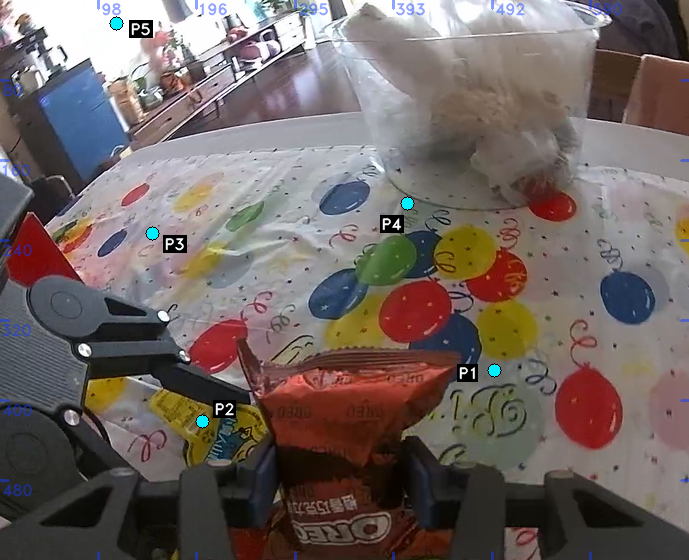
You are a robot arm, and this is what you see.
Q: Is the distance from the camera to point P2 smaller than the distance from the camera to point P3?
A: Yes.
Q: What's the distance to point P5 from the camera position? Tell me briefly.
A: Point P5 sits about 2.417m away.
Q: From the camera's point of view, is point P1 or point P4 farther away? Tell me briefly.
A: Looks like point P4.
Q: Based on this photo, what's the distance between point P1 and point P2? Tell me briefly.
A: Best guess: 0.166m.
